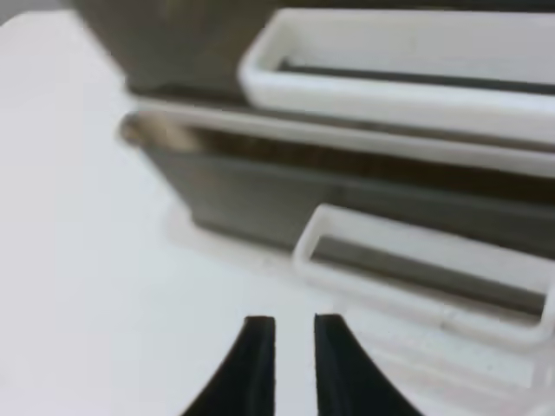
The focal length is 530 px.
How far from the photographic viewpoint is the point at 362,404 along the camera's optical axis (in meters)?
0.08

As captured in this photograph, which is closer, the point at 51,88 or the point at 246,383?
the point at 246,383

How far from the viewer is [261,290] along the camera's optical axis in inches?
11.39

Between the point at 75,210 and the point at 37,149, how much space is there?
8.3 cm

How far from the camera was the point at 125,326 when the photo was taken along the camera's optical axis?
299 mm

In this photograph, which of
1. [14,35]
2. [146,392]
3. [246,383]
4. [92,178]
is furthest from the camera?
[14,35]

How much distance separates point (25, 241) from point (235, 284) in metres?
0.16

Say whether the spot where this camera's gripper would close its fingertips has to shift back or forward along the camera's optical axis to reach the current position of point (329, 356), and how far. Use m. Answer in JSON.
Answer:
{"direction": "back", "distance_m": 0.025}

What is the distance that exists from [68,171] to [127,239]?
0.302 ft

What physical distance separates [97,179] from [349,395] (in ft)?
1.08

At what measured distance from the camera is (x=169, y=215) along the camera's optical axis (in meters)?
0.34

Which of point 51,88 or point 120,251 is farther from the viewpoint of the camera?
point 51,88

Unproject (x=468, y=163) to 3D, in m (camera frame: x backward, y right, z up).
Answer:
(-0.197, 0.070, 0.017)

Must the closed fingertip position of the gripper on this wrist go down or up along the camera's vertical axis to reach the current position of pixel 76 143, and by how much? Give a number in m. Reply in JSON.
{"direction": "up", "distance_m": 0.080}

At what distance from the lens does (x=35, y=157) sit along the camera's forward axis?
409mm

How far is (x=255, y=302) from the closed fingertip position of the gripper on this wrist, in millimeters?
168

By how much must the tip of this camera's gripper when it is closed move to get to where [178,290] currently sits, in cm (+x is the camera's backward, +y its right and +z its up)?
(-18.3, -6.0, -1.7)

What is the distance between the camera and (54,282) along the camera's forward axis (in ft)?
1.09

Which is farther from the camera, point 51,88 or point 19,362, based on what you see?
point 51,88

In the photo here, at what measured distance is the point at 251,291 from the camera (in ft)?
0.95

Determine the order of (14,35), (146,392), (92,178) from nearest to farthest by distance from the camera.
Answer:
1. (146,392)
2. (92,178)
3. (14,35)

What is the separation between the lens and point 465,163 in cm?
19.7

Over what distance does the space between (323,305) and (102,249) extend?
15.1 centimetres

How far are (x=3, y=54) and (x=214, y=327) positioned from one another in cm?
38.6

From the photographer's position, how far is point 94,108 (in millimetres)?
425

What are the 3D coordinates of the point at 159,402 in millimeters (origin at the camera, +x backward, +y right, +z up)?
(-267, -60, -97)

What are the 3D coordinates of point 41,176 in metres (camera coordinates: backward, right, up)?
(-0.395, -0.176, 0.024)
